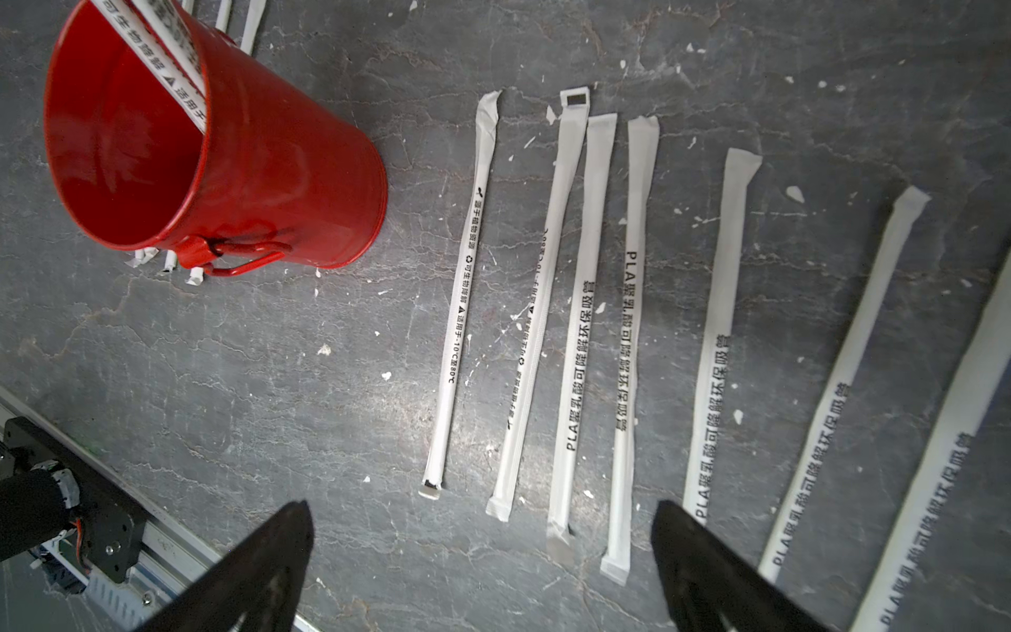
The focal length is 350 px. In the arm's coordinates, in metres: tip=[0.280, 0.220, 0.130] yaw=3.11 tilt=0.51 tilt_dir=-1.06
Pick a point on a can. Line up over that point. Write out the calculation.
Can: at (246, 164)
Spot straight below the gripper: (545, 402)
Offset right in the picture ≈ -0.106 m
Offset up in the picture ≈ 0.104 m
Picture right, in the arm's axes = (cos(yaw), sin(yaw)) = (cos(3.11), sin(3.11)) = (-1.000, 0.032)
Picture up, in the arm's axes = (-sin(yaw), cos(yaw)) = (-0.032, -1.000)
Move = offset right * picture right + offset up * picture up = -0.106 * (-1.000, 0.032) + 0.104 * (-0.032, -1.000) = (0.103, -0.107) m
Goal = tip + move = (0.280, 0.220) + (0.103, -0.107) = (0.383, 0.113) m
Length of the move = sqrt(0.103^2 + (-0.107)^2) = 0.149 m
Lined up already (within 0.02 m)? 0.149 >= 0.02, so no
